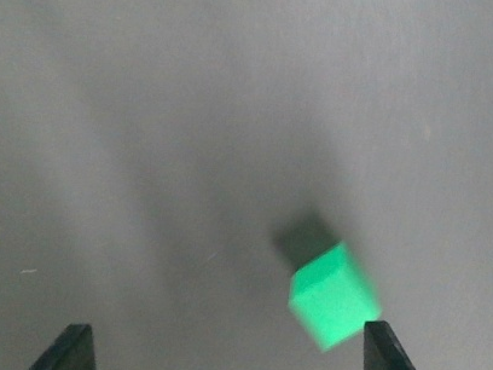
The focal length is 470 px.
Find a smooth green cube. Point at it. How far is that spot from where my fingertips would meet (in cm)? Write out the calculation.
Where the fingertips would meet: at (230, 354), depth ≈ 16.4 cm
Smooth green cube: at (332, 301), depth ≈ 25.9 cm
Ahead = object depth - fingertip depth = 25.9 - 16.4 = 9.5 cm
Right of the fingertips ≈ 5.1 cm
Down from the fingertips ≈ 0.7 cm
Total distance = √(ahead² + right² + down²) = √(9.5² + 5.1² + 0.7²) = 10.8 cm
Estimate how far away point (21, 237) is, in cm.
30.1
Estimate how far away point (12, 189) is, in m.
0.293
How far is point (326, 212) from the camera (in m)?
0.275
